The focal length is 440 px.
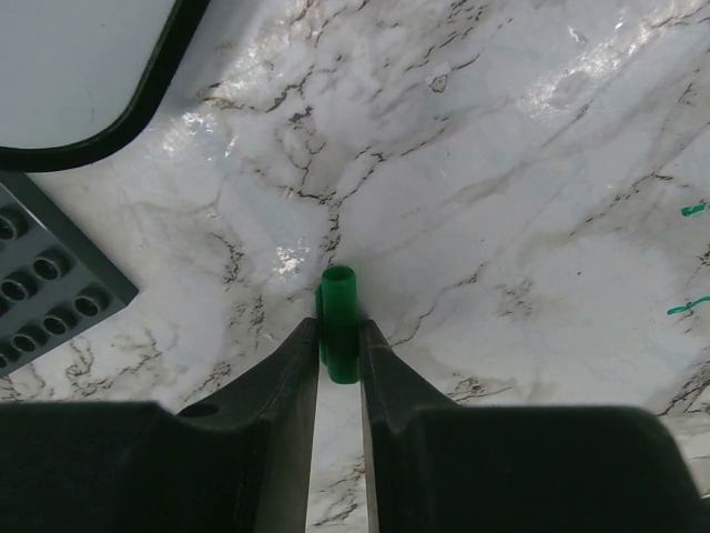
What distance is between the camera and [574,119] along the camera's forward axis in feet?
0.372

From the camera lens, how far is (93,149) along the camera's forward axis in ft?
0.315

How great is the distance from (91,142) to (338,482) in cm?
17.2

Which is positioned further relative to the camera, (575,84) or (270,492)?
(575,84)

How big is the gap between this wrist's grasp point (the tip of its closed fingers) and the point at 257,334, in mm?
31

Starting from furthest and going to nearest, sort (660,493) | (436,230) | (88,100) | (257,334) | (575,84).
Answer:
(257,334) > (436,230) > (575,84) > (88,100) > (660,493)

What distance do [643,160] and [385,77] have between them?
0.243ft

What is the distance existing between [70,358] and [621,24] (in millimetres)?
210

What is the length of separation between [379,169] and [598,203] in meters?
0.064

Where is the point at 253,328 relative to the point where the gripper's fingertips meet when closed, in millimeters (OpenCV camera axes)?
(-31, 2, 7)

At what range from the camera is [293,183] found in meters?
0.127

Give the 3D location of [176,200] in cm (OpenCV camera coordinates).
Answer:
(-5.5, -2.2, 13.2)

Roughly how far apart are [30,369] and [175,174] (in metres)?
0.114

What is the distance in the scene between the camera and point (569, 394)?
16.4cm

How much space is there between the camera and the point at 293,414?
0.080 meters

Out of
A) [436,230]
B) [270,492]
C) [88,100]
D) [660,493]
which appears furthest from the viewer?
[436,230]

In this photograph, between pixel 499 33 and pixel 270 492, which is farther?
pixel 499 33

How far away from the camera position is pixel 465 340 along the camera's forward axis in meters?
0.153

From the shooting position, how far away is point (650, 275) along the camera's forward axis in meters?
0.136

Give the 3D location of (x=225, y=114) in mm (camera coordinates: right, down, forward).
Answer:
(-36, -43, 118)

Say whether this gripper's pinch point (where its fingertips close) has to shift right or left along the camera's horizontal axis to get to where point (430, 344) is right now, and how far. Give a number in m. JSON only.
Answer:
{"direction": "right", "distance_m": 0.032}

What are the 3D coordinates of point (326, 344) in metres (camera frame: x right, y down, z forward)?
(-0.010, 0.024, 0.146)

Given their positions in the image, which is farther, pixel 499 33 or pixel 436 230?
pixel 436 230

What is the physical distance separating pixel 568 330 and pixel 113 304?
155 mm

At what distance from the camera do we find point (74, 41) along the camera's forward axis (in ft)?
0.262

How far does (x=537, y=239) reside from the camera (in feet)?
0.432

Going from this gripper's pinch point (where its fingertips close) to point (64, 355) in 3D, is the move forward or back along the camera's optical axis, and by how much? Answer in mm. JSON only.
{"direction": "forward", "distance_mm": 20}
